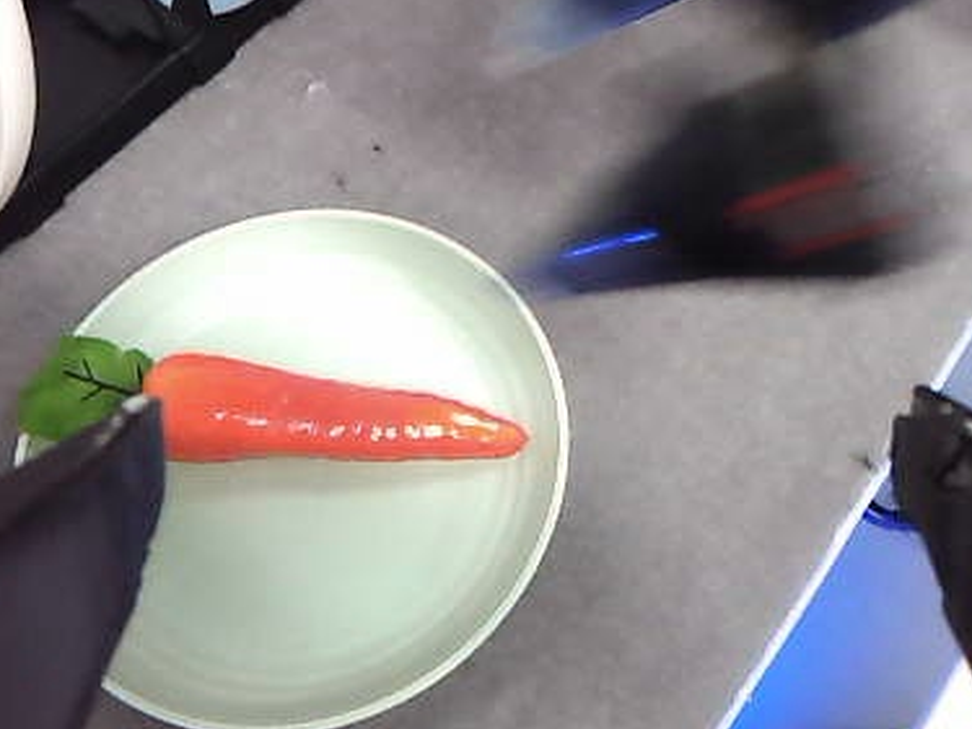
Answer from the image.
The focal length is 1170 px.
1. Which direction along the image's vertical axis must the gripper shift to point at the cream-white plate @ (317, 592)? Reply in plain English.
Nudge it down.
2. In this picture, the carrot is left of the gripper or right? Reply in plain English.
For the carrot, it's left.
3. What lateral offset do the fingertips have to make up to be aligned with the cream-white plate @ (317, 592)? Round it. Reply in plain English.
Around 0.08 meters to the left.
4. Give the along-axis distance from the fingertip plane to the carrot. Round it. Reply in plain English.
Still 0.26 meters.
5. Give me the depth of the cream-white plate @ (317, 592). Round it. Reply in plain English.
Somewhere near 0.42 meters.
